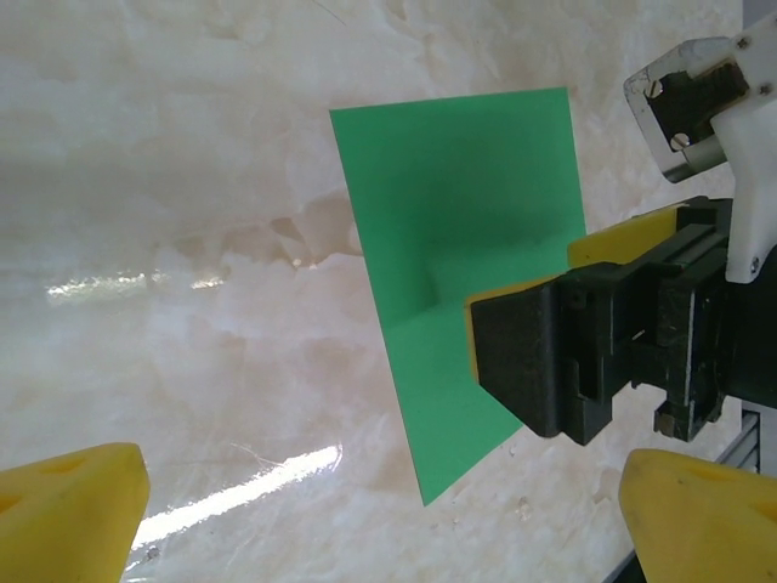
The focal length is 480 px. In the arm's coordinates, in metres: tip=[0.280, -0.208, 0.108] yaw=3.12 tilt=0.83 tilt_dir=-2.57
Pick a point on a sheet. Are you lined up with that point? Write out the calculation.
Sheet: pixel (451, 184)
Spot straight below the gripper: (199, 389)
Offset right in the image ≈ 0.124 m
Offset up in the image ≈ 0.087 m
Image right, in the arm's axes = (cos(yaw), sin(yaw)) = (cos(3.12), sin(3.12)) = (-1.000, 0.022)
Image up, in the arm's axes = (-sin(yaw), cos(yaw)) = (-0.022, -1.000)
Move = offset right × image right + offset up × image up = 0.124 × (-1.000, 0.022) + 0.087 × (-0.022, -1.000) = (-0.126, -0.084) m
Target = tip + move = (0.280, -0.208) + (-0.126, -0.084) = (0.154, -0.292) m
Length of the move = √((-0.126)² + (-0.084)²) = 0.151 m
Lined up (within 0.02 m)? 0.151 ≥ 0.02, so no
